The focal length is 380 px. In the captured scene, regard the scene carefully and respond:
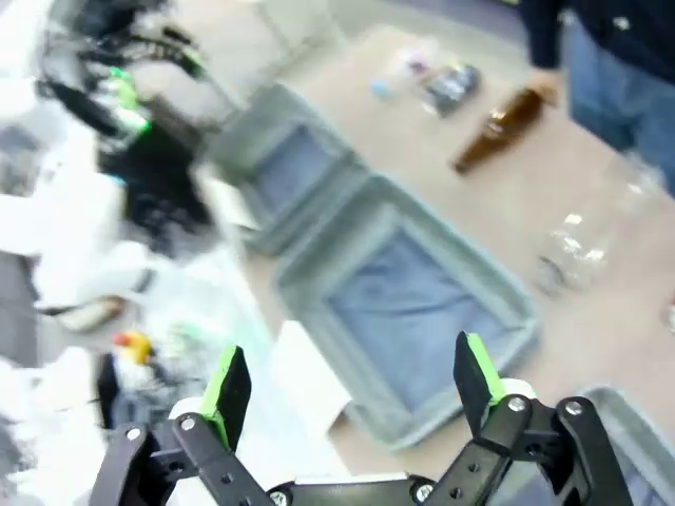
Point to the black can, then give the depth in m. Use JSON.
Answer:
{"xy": [450, 86], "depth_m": 0.599}

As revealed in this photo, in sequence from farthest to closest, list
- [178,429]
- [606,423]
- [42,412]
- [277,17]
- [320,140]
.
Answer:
1. [277,17]
2. [42,412]
3. [320,140]
4. [606,423]
5. [178,429]

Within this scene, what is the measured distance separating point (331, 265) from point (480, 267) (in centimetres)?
22.0

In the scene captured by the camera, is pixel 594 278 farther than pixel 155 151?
No

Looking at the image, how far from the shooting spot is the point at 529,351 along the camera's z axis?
416 millimetres

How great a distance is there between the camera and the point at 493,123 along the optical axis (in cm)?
52.6

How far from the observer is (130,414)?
2.603ft

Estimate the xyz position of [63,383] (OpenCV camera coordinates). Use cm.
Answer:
(-72.1, 32.1, 80.2)

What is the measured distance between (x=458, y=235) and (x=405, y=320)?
0.15m

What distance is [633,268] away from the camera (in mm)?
394

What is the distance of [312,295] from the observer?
1.827ft

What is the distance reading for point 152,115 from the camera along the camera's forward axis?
1463 millimetres

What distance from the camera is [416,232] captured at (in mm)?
533

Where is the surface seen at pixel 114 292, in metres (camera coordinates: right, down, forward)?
(-0.429, 0.060, 0.657)

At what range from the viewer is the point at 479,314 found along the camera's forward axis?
18.00 inches

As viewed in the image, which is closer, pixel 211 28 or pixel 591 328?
pixel 591 328

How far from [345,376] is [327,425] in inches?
2.99

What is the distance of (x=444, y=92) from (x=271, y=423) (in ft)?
2.20
